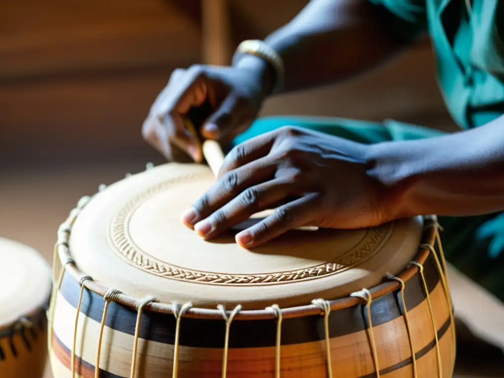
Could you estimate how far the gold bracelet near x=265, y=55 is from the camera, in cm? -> 97.6 centimetres, roughly.
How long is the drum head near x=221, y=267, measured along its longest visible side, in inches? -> Approximately 10.7 inches.
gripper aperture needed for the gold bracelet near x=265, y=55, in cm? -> Approximately 6.3 centimetres.
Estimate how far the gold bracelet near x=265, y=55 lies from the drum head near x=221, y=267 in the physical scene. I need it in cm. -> Roughly 36.3 centimetres.
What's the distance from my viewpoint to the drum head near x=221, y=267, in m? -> Its depth is about 0.686 metres.
